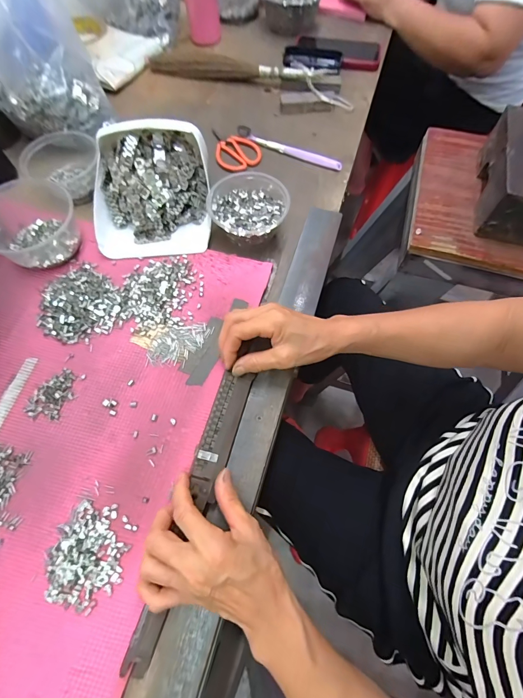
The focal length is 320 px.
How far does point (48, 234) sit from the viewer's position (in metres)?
0.435

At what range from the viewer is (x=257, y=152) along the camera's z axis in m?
0.526

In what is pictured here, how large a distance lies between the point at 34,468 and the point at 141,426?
109 millimetres

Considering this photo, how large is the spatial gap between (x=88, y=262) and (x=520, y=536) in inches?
20.42

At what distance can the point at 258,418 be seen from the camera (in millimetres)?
357

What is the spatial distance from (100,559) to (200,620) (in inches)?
4.13

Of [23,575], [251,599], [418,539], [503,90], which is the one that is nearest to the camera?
[251,599]

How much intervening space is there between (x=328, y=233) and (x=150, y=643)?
48.0 cm

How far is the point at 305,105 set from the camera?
568 millimetres

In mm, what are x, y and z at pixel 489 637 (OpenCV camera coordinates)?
(142, 179, 196)

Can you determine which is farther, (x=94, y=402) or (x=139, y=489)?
(x=94, y=402)

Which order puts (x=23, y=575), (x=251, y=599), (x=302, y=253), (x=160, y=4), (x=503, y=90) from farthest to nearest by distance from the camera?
(x=503, y=90) → (x=160, y=4) → (x=302, y=253) → (x=23, y=575) → (x=251, y=599)

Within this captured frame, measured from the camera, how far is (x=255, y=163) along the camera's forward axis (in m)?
0.514

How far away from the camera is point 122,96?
590mm

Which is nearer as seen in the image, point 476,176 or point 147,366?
point 147,366

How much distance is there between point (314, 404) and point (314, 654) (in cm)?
82.4

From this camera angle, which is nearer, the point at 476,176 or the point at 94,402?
the point at 94,402

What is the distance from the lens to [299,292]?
0.417 metres

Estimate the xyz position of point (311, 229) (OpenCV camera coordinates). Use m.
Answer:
(0.070, -0.165, 0.453)

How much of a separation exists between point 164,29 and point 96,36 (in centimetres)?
13.0

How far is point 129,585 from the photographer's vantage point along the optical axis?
0.284 meters

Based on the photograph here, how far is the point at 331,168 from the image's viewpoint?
51.3cm

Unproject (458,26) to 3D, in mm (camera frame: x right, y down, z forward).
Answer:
(391, -638, 650)
